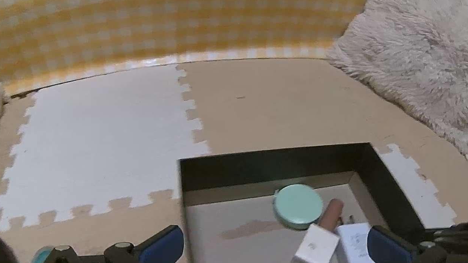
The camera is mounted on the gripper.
Operator: depth from camera for the cube charger
A. 395 mm
B. 144 mm
C. 239 mm
Robot: C
Operator: Any idea how wide the mint case is?
A. 32 mm
B. 20 mm
C. 82 mm
D. 51 mm
Robot: D
Operator: Which object has the greater depth, the yellow checked barrier or the mint case?
A. the mint case
B. the yellow checked barrier
Robot: B
